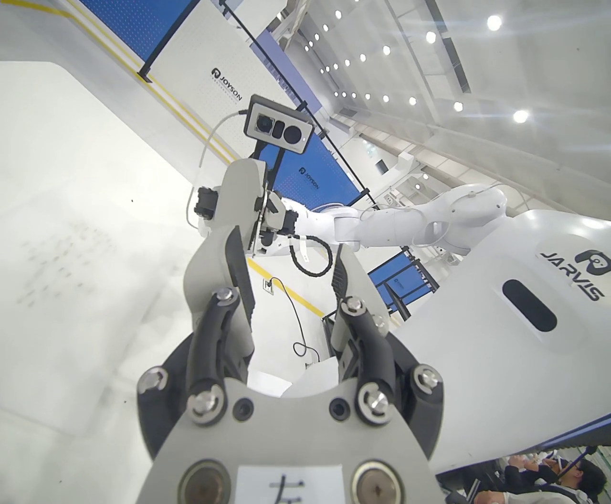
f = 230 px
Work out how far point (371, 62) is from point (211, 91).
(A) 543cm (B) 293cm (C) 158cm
(A)
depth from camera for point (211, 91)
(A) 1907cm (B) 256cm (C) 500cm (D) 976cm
(B)
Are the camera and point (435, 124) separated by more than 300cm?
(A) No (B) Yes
(B)
